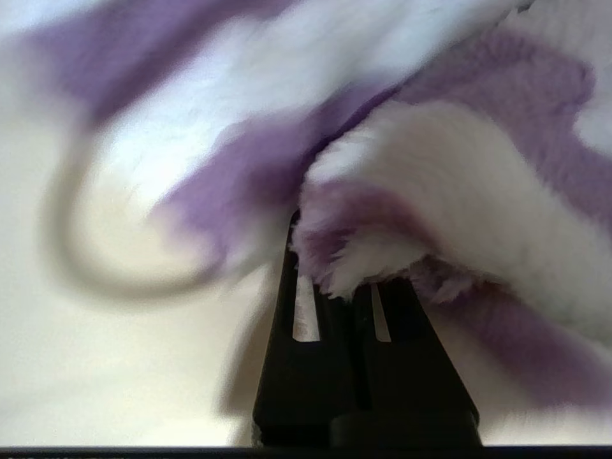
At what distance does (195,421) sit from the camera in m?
0.16

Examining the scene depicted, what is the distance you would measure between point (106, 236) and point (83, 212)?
1.2 cm

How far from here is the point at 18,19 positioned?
0.13 meters

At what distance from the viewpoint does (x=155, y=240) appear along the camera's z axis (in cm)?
15.3

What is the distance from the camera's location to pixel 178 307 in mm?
162

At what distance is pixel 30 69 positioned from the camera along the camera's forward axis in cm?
13.7

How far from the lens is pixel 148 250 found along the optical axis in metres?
0.15

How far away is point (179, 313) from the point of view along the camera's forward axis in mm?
162

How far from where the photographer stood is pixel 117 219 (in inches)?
5.94

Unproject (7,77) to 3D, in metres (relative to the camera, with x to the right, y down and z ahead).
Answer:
(-0.099, -0.051, 0.135)

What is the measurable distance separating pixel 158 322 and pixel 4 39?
0.11 meters

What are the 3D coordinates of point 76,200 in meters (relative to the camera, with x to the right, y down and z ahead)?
(-0.083, -0.010, 0.147)

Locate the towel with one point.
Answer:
(495,178)
